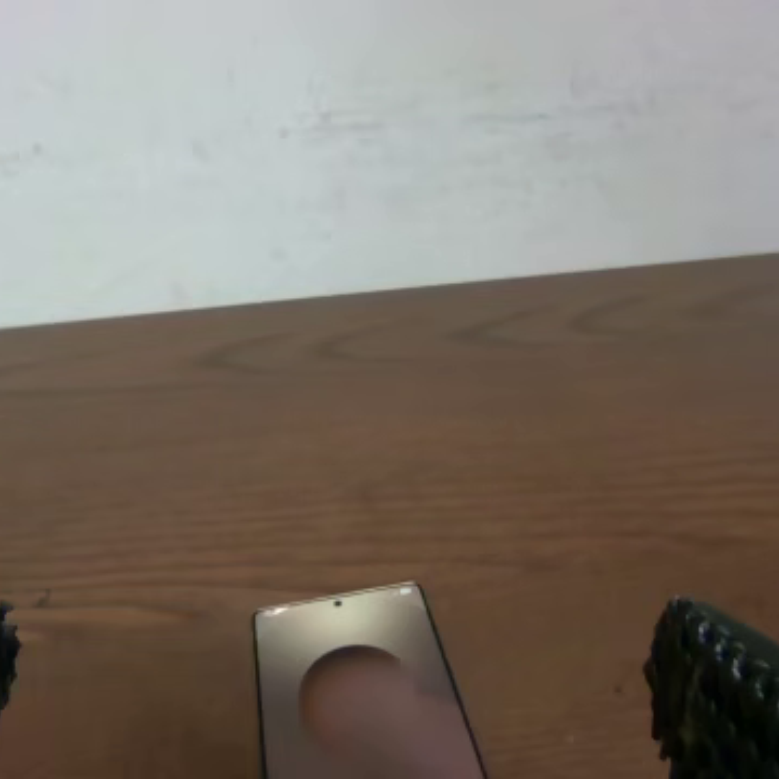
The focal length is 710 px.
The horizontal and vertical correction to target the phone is 10 mm to the right and 151 mm down.
